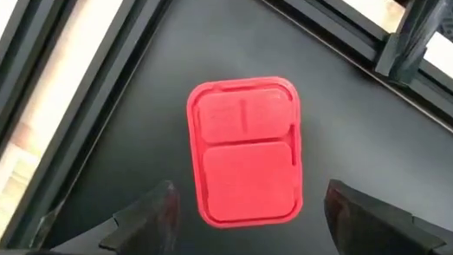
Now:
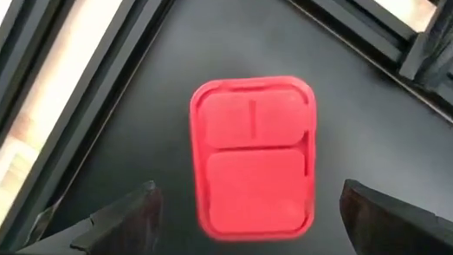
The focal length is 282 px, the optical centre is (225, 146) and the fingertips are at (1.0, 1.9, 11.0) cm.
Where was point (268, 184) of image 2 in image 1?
[260, 174]
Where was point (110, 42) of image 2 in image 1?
[111, 42]
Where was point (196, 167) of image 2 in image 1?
[194, 161]
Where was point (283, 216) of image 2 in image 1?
[274, 203]
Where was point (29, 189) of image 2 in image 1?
[31, 194]
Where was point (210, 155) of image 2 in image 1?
[206, 150]
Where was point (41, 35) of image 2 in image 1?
[43, 39]
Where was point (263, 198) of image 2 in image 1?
[256, 187]
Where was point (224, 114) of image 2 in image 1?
[218, 112]
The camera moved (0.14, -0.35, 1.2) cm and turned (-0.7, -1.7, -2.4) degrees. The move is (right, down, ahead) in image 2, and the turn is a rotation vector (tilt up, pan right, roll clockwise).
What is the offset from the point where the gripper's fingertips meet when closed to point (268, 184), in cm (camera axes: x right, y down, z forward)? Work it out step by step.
Match in image 1: (260, 174)
Lens distortion: small
Without the rotation = (260, 174) rotated by (0.7, 1.7, 2.4) degrees = (267, 172)
Shift in y = 172 - 184 = -12 px
Pixels from centre = 172 - 146 = 26 px
Depth = (focal length * move down - pixels from centre * move ahead) / shift = (282 * (-0.35) - 26 * 1.2) / (-12) = (-98.7 - 31.2) / (-12) = -129.9 / (-12) = 10.8 cm
Right of the camera = (x - centre x) * depth / focal length = (268 - 225) * 10.8 / 282 = 1.6 cm
Down from the camera = (y - centre y) * depth / focal length = (184 - 146) * 10.8 / 282 = 1.5 cm
From the fingertips = (right, down, depth) - fingertips = (1.6, 1.5, 10.8) - (1.0, 1.9, 11.0) = (0.6, -0.4, -0.2) cm
Is that point where the fingertips would close? yes
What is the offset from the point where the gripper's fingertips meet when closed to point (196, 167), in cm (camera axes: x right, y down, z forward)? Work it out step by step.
Match in image 1: (194, 161)
Lens distortion: small
Without the rotation = (194, 161) rotated by (0.7, 1.7, 2.4) degrees = (202, 156)
Shift in y = 156 - 167 = -11 px
Pixels from centre = 156 - 146 = 10 px
Depth = (focal length * move down - pixels from centre * move ahead) / shift = (282 * (-0.35) - 10 * 1.2) / (-11) = (-98.7 - 12) / (-11) = -110.7 / (-11) = 10.1 cm
Right of the camera = (x - centre x) * depth / focal length = (196 - 225) * 10.1 / 282 = -1.0 cm
Down from the camera = (y - centre y) * depth / focal length = (167 - 146) * 10.1 / 282 = 0.8 cm
From the fingertips = (right, down, depth) - fingertips = (-1.0, 0.8, 10.1) - (1.0, 1.9, 11.0) = (-2.0, -1.1, -0.9) cm
Is that point where the fingertips would close? maybe
